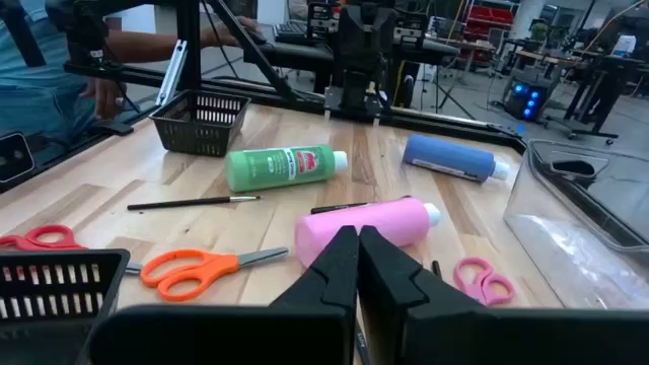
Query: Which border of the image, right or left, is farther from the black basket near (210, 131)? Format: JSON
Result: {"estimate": "right"}
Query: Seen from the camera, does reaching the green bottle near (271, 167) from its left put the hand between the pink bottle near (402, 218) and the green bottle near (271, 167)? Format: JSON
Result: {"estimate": "no"}
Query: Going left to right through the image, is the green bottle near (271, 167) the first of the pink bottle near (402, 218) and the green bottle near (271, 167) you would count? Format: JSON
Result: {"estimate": "yes"}
